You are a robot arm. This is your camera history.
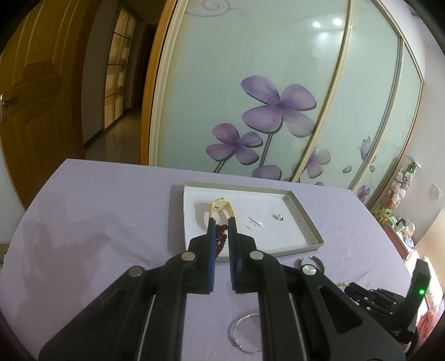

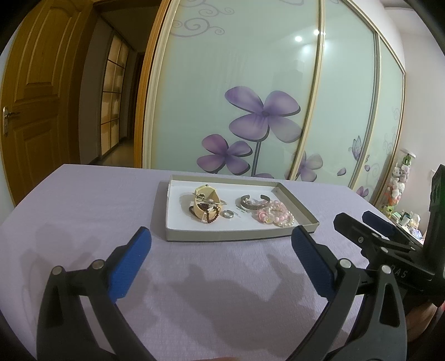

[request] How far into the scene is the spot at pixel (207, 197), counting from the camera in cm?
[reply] 35.4
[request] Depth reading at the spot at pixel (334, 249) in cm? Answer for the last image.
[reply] 27.2
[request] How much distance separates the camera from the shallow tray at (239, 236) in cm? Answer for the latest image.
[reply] 26.1
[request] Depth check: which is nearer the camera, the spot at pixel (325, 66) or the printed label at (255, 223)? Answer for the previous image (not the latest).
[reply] printed label at (255, 223)
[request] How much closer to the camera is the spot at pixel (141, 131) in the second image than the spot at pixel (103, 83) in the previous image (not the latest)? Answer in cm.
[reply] 94.0
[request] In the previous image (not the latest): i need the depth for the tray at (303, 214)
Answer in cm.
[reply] 39.6
